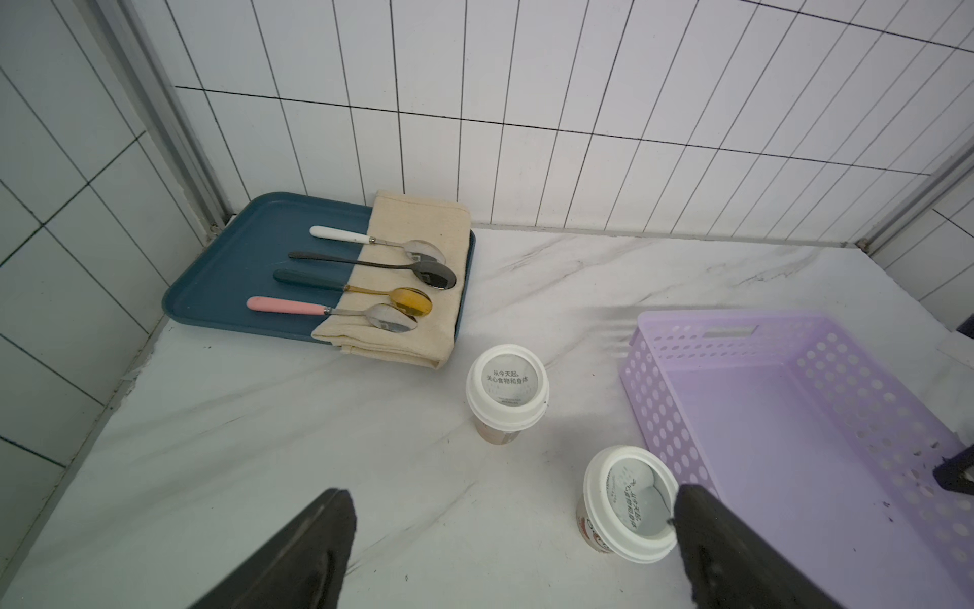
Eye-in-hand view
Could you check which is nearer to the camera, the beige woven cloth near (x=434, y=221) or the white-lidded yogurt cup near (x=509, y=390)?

the white-lidded yogurt cup

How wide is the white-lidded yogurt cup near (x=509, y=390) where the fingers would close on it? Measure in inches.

approx. 2.6 inches

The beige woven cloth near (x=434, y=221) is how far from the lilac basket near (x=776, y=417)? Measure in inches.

approx. 18.9 inches

